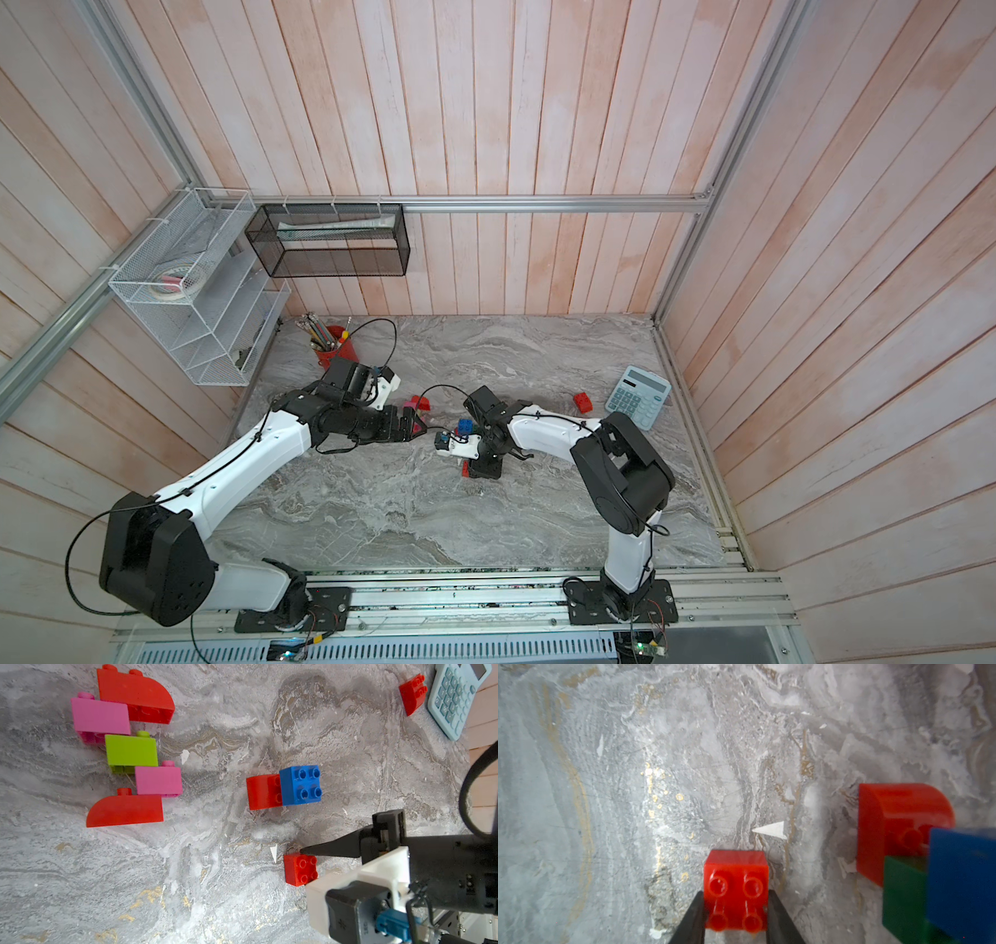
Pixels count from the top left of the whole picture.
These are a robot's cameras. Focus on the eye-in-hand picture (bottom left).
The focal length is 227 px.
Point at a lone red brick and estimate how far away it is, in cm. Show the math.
Location: (412, 692)
Edges: (402, 698), (426, 692)
Size in the image = √((426 - 402)² + (698 - 692)²) = 25 px
Real size ≈ 3.8 cm
Distance = focal length × real size / size in the image = 227 × 3.8 / 25 = 34.5 cm
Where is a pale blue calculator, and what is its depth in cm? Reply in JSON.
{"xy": [457, 678], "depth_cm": 41.1}
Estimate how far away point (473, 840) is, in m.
0.174
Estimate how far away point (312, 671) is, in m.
0.275
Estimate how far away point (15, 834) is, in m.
0.154
